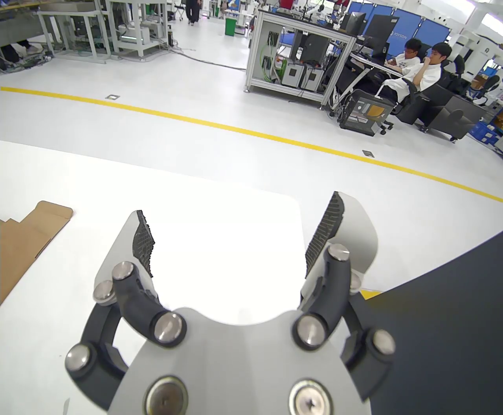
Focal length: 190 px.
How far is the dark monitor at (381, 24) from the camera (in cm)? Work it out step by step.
Actual span ≈ 23.2 cm
Edge pixels: (375, 37), (386, 16)
Span in the image = √((386 − 375)² + (37 − 16)²) = 24 px
Depth = focal length × actual span / span in the image = 190 × 23.2 / 24 = 183.7 cm
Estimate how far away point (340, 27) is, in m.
2.628
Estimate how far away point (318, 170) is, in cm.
167.5
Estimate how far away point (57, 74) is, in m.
2.317
